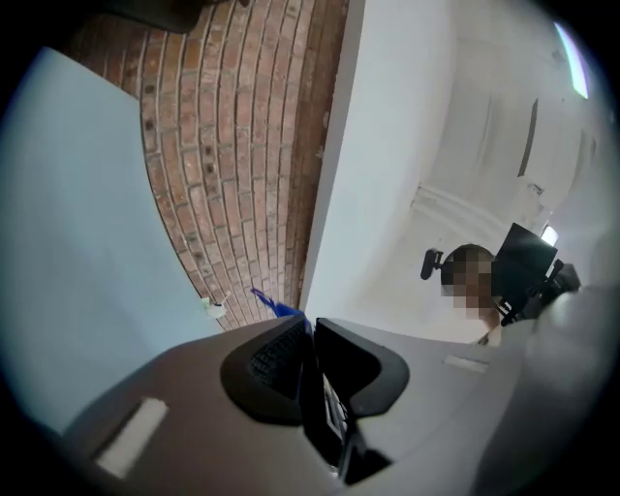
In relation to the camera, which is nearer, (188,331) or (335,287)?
(188,331)

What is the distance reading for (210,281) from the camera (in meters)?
0.63

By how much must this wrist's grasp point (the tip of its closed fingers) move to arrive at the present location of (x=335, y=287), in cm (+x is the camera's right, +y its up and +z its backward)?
(23.0, -31.4, -117.2)

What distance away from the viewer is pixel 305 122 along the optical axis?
48.1 centimetres

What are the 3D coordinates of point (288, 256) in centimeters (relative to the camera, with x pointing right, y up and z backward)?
(-12.9, -5.9, -88.5)

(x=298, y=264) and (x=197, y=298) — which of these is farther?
(x=298, y=264)

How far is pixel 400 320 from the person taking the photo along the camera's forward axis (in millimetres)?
1921

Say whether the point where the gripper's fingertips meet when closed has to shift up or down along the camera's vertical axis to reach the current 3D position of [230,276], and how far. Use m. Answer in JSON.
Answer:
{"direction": "down", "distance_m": 0.102}

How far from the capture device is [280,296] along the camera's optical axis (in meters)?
1.10

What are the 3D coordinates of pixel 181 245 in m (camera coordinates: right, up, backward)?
(-0.494, 0.004, -0.461)

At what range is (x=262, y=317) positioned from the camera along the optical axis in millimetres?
1116

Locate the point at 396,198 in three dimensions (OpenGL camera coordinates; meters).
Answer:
(0.710, 0.395, -1.054)

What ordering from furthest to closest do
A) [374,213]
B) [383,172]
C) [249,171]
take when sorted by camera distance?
1. [374,213]
2. [383,172]
3. [249,171]

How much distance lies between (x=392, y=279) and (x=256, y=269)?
196.0cm

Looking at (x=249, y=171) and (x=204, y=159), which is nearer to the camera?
(x=204, y=159)

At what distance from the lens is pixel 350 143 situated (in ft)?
1.66

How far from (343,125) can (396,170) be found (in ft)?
1.93

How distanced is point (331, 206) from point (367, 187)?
26.7 centimetres

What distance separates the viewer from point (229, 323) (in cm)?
89.6

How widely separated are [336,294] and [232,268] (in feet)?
3.43

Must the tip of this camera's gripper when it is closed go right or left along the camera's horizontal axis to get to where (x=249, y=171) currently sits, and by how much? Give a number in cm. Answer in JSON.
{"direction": "left", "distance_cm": 22.8}

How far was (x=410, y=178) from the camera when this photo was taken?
102.9cm

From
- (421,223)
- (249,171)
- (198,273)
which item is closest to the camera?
(249,171)

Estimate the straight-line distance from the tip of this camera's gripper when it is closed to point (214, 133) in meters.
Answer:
0.55

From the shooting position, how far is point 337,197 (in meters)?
0.65

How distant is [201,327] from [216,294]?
0.23 m

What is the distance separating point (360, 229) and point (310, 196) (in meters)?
0.43
